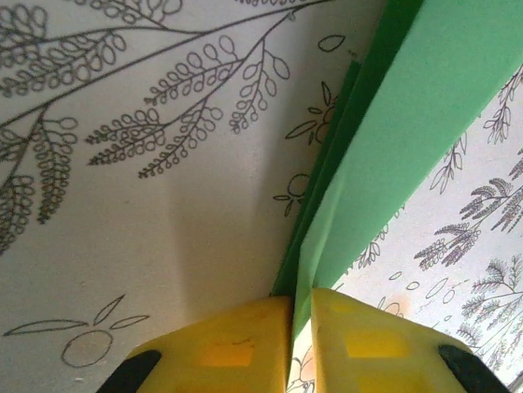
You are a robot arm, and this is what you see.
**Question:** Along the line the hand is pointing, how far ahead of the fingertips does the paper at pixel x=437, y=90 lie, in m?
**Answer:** 0.014 meters

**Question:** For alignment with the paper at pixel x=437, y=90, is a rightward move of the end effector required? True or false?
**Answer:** True

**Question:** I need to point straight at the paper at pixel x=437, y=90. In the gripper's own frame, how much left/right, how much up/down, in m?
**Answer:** Right 0.032 meters and up 0.053 meters

